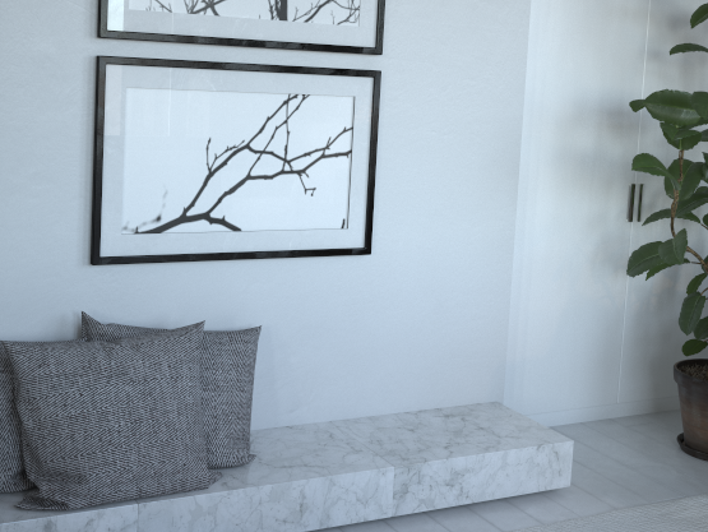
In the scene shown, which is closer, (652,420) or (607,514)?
(607,514)

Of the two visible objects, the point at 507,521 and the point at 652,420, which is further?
the point at 652,420

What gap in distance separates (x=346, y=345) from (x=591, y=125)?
1122mm

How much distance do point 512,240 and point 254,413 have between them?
0.95m

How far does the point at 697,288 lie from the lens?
3724 mm

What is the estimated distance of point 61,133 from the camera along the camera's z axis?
2.79 metres

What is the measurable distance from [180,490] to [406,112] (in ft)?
3.99

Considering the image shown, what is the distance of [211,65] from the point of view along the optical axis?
290 cm

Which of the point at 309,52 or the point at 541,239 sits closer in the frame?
the point at 309,52

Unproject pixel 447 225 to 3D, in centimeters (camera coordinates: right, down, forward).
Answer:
(28, -12, 335)

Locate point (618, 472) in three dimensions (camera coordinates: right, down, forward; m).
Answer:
(0.79, 0.62, 3.42)

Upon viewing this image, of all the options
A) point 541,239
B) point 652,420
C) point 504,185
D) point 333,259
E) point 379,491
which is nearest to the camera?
point 379,491

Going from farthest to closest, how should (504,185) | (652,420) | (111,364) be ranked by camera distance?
1. (652,420)
2. (504,185)
3. (111,364)

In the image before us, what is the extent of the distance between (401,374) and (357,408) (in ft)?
0.54

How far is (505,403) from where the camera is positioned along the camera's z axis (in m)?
3.70

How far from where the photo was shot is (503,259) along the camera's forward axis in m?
3.46

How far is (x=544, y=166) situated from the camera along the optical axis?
11.8 ft

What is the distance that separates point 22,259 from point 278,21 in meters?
0.89

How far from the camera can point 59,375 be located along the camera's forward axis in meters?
2.63

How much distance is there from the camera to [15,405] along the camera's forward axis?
8.76 ft

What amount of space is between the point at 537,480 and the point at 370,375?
1.83ft

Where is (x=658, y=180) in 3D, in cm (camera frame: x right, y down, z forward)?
(105, -29, 383)

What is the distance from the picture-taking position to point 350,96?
122 inches
